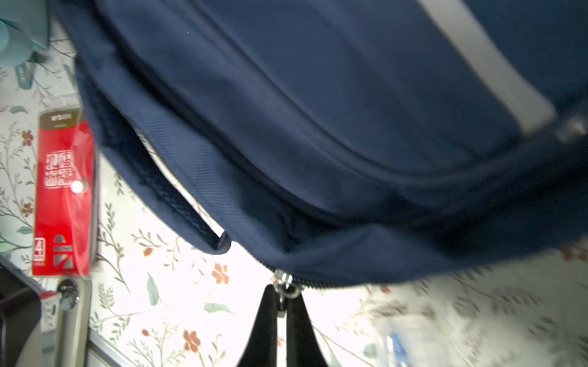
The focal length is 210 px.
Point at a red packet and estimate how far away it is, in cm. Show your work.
Location: (66, 210)
Opposite edges: (62, 275), (70, 108)
Size in the image = sqrt((70 - 62)^2 + (275 - 108)^2) = 167 px
Actual size ≈ 16.4 cm
Depth = focal length * actual size / size in the image = 210 * 16.4 / 167 = 20.6 cm
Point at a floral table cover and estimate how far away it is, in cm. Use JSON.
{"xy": [176, 298], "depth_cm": 18.9}
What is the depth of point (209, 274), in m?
0.184
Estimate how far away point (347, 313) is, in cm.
15.9
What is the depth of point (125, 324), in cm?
19.9
